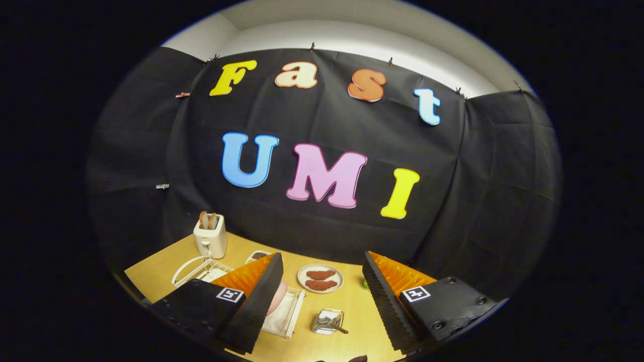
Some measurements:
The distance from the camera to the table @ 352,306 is 18.2 in.
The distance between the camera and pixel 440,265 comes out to 27.1 in.
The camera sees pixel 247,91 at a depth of 27.4 in.
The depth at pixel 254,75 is 26.6 in.
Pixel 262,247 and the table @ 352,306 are 23.0 in apart.
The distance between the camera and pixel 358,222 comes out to 32.7 in.
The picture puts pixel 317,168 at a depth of 30.9 in.
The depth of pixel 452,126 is 28.1 in.
